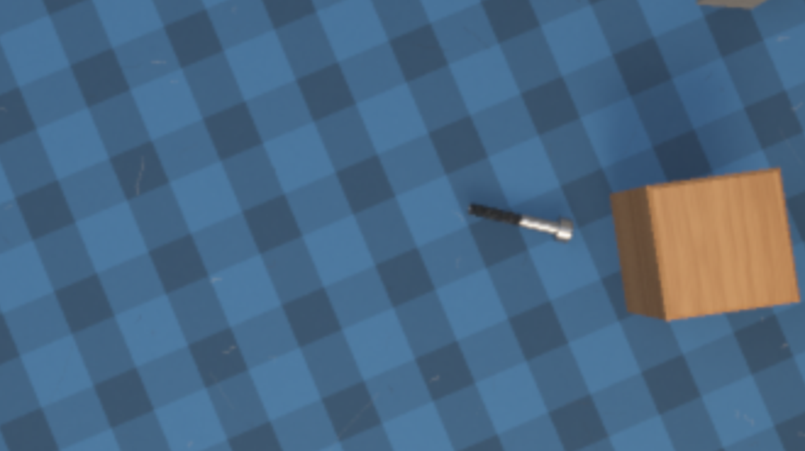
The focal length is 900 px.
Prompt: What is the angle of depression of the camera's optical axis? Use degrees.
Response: 86 deg

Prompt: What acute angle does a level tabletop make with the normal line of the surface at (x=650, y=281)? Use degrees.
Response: 1 deg

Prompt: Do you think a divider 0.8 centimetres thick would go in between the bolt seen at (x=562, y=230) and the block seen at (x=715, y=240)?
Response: Yes

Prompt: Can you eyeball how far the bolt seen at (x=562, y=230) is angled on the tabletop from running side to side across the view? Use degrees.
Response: 13 deg

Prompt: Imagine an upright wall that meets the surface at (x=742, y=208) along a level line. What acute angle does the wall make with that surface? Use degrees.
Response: 90 deg

